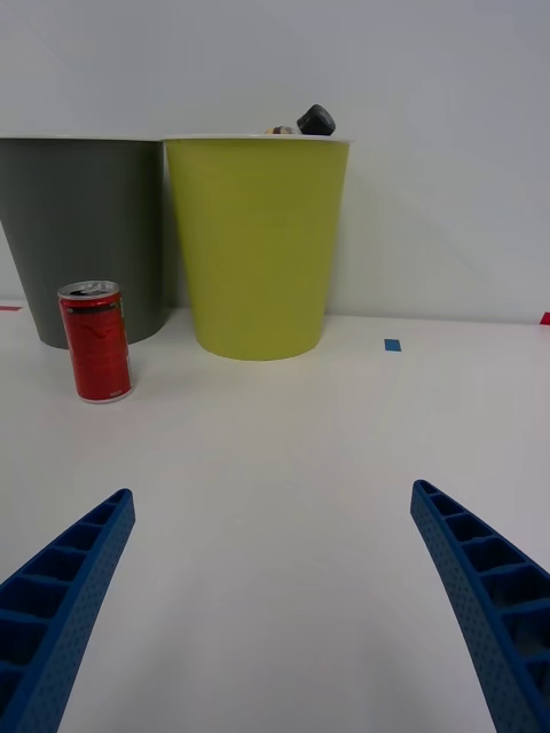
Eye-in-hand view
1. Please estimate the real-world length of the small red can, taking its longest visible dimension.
It's about 11.1 centimeters long.
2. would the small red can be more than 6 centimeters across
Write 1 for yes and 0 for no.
0
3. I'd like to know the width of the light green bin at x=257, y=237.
16.5 centimeters, roughly.
